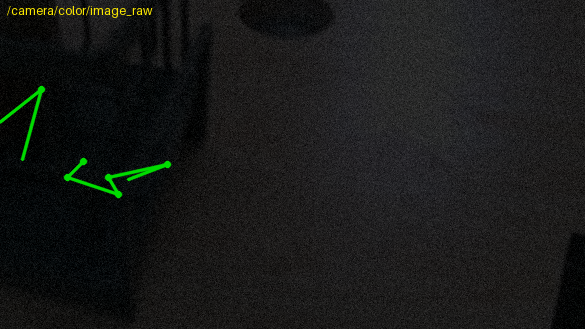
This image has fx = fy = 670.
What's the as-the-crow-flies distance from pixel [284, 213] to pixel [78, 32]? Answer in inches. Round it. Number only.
6
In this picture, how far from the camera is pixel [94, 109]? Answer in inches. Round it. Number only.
9
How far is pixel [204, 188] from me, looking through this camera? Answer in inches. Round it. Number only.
10
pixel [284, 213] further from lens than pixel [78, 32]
No.
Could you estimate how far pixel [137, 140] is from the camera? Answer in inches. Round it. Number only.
9
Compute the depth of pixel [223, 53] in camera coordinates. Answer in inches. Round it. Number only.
13
